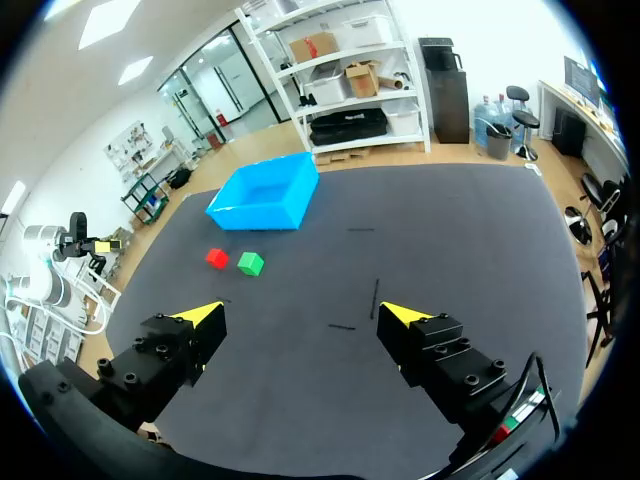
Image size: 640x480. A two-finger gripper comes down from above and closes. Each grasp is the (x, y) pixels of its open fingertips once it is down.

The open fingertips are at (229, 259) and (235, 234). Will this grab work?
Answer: No

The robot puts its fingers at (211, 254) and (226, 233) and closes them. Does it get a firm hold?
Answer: No

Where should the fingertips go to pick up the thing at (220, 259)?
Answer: [[211, 273], [224, 249]]

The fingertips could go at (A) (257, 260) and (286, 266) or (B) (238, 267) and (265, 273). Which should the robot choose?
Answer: B

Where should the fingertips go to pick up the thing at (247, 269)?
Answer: [[244, 284], [261, 249]]

